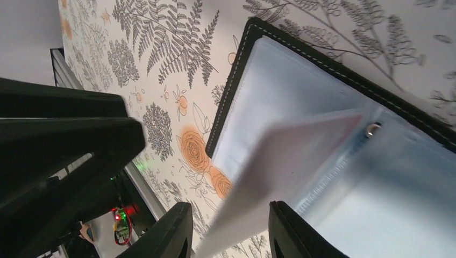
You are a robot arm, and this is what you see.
I'm aiming for the card holder at (368, 186): left or right from here?
right
The card holder at (368, 186) relative to the end effector axis, up/down, as seen from the wrist camera? [millimetres] Count down as positive.
-6
The card holder at (368, 186): how far in front of the fingers, along the direction the hand points? [millimetres]
10
